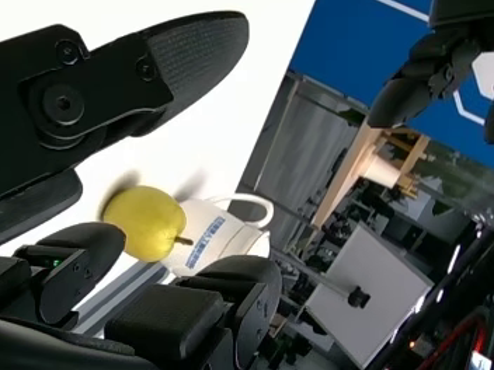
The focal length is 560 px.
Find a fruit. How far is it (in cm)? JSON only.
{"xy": [148, 215], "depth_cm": 45.3}
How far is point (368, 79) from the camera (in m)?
1.240
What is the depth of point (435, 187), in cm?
178.7
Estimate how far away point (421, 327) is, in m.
5.721
